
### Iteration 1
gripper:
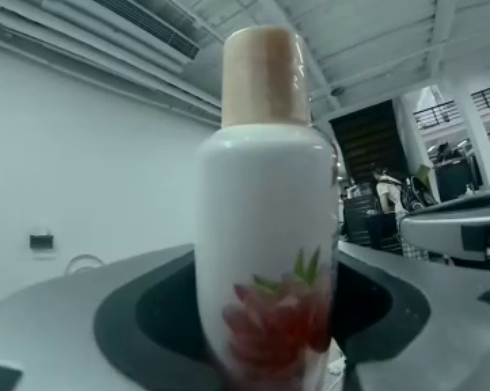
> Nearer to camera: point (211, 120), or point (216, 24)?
That would be point (216, 24).

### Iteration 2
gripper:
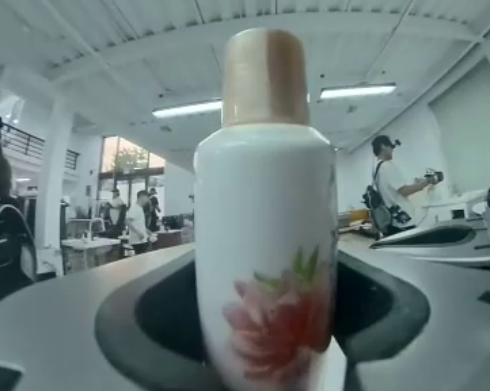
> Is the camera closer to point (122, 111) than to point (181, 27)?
no
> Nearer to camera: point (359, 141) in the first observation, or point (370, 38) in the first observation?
Going with point (370, 38) in the first observation.
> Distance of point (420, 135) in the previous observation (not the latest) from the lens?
The camera is 2.7 m from point (420, 135) in the previous observation (not the latest).
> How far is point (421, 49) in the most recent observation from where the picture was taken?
Its depth is about 1.8 m.
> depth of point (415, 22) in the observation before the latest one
Somewhere near 1.4 m.
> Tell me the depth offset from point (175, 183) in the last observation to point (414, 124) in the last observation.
Approximately -1.9 m.
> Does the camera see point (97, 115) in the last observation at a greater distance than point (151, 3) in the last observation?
yes
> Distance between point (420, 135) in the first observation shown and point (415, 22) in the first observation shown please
Around 1.9 m, point to point.
